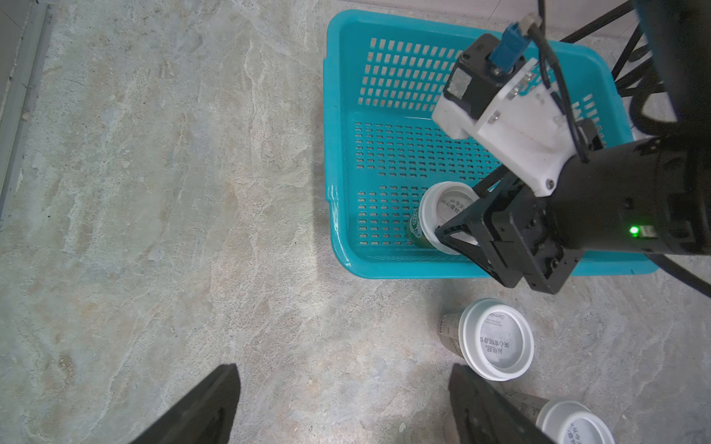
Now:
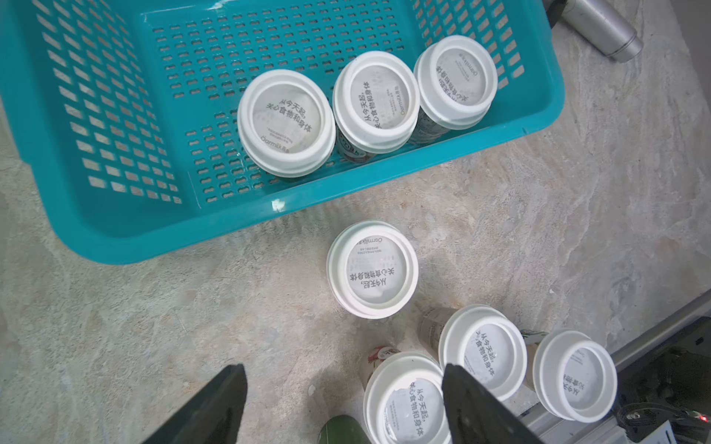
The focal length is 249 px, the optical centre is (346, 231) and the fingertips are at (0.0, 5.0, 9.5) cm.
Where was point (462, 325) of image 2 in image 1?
[560, 411]
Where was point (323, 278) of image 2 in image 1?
[430, 332]
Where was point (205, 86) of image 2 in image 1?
[378, 165]
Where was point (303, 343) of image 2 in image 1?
[403, 381]
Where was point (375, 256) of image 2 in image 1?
[496, 328]
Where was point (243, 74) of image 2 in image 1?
[404, 164]
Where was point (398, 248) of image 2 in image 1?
[517, 328]
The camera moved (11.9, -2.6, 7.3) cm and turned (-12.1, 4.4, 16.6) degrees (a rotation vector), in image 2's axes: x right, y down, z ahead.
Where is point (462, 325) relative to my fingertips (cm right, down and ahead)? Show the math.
Match in image 1: (560, 411)
Lens distortion: small
With the camera's turn undone = (560, 411) rotated by (12.1, -4.4, -16.6) degrees = (541, 280)
Shift in x = 541 − 462 = 79 px
Pixels from centre = 541 − 346 = 195 px
Depth = (focal length × move right − pixels from centre × move ahead) / shift = (249 × 11.9 − 195 × 7.3) / 79 = (2963.1 − 1423.5) / 79 = 1539.6 / 79 = 19.5 cm
Right of the camera ≈ 9.1 cm
Down from the camera ≈ 6.9 cm
From the fingertips = (right, down, depth) − fingertips = (9.1, 6.9, 19.5) − (0.0, 5.0, 9.5) = (9.1, 1.9, 10.0) cm
Between the fingers? no
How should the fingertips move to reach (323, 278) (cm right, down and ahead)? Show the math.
Match in image 1: (430, 332)
Lens distortion: small
With the camera's turn undone = (430, 332) rotated by (12.1, -4.4, -16.6) degrees = (422, 251)
Shift in x = 422 − 323 = 99 px
Pixels from centre = 422 − 346 = 76 px
Depth = (focal length × move right − pixels from centre × move ahead) / shift = (249 × 11.9 − 76 × 7.3) / 99 = (2963.1 − 554.8) / 99 = 2408.3 / 99 = 24.3 cm
Right of the camera ≈ -2.2 cm
Down from the camera ≈ 4.3 cm
From the fingertips = (right, down, depth) − fingertips = (-2.2, 4.3, 24.3) − (0.0, 5.0, 9.5) = (-2.2, -0.7, 14.8) cm
Between the fingers? no
